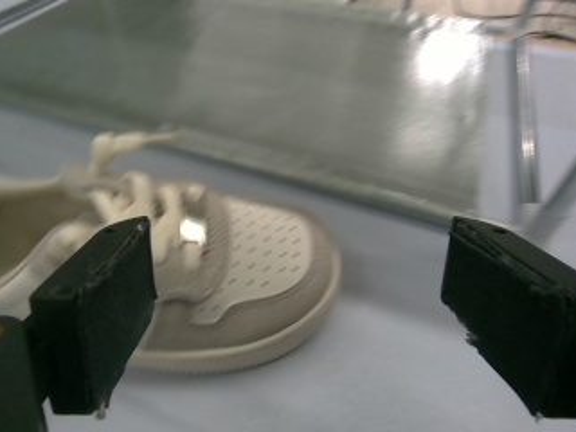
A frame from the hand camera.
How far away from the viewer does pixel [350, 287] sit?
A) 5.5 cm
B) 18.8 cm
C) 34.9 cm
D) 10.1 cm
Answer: B
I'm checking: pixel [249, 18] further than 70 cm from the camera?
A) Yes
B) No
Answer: B
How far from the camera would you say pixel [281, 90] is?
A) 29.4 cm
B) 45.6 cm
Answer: A
